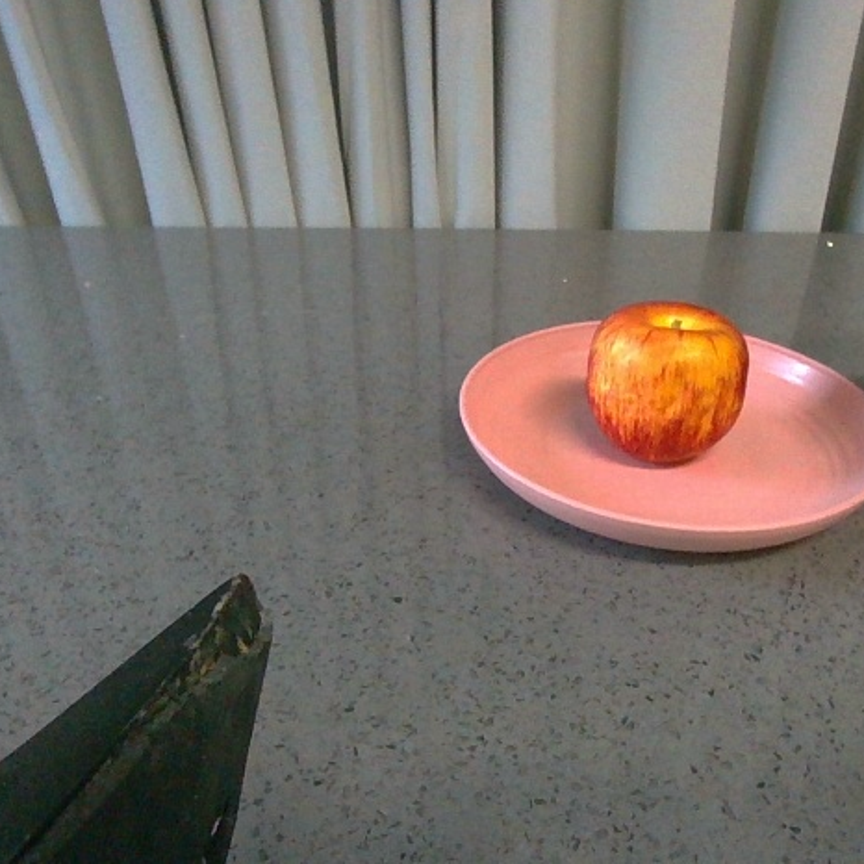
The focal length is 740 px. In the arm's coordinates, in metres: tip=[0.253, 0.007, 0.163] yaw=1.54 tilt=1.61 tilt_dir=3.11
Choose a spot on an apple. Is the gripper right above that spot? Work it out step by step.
Apple: pixel (666, 381)
Spot straight below the gripper: below the picture
Gap right in the picture ≈ 0.065 m
Gap up in the picture ≈ 0.197 m
Picture right, in the arm's axes = (cos(yaw), sin(yaw)) = (cos(1.54), sin(1.54)) = (0.031, 1.000)
Picture up, in the arm's axes = (-sin(yaw), cos(yaw)) = (-1.000, 0.031)
Move = gap right · picture right + gap up · picture up = 0.065 · (0.031, 1.000) + 0.197 · (-1.000, 0.031) = (-0.195, 0.071) m
Target = tip + move = (0.253, 0.007) + (-0.195, 0.071) = (0.058, 0.078) m
Length of the move = √((-0.195)² + 0.071²) = 0.208 m
Lined up (within 0.02 m)? 0.208 ≥ 0.02, so no
